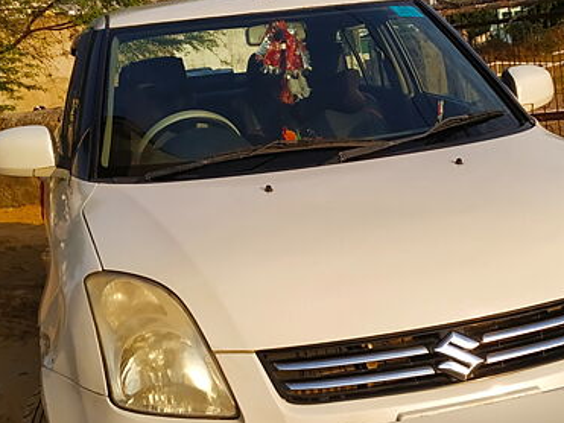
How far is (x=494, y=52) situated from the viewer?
332 inches

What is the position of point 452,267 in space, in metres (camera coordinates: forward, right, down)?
(2.10, 0.40, 0.13)

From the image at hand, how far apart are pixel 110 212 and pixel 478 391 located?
1.14m

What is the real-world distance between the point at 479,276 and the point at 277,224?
548 millimetres

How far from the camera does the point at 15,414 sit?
13.1ft

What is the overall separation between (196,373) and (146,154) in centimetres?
107

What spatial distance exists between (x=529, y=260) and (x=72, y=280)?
3.75 feet

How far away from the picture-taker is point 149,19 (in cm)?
351

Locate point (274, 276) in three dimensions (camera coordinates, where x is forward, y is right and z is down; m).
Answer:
(2.12, -0.02, 0.15)

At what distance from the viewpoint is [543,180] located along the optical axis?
2.50m

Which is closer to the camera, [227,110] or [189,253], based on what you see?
[189,253]

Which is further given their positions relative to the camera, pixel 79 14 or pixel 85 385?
pixel 79 14

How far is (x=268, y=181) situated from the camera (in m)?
2.66

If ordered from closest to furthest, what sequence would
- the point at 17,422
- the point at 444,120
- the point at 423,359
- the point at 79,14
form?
the point at 423,359, the point at 444,120, the point at 17,422, the point at 79,14

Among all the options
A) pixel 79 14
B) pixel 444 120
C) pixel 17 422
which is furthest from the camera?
pixel 79 14

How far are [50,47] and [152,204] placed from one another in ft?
36.1

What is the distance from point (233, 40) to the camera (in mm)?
3529

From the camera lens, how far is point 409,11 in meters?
3.66

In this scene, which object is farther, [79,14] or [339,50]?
[79,14]

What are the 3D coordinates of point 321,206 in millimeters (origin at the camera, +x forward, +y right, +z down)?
(2422, 107, -15)

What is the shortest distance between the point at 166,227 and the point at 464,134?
43.5 inches

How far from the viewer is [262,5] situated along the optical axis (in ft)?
11.7

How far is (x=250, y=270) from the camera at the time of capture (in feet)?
7.06
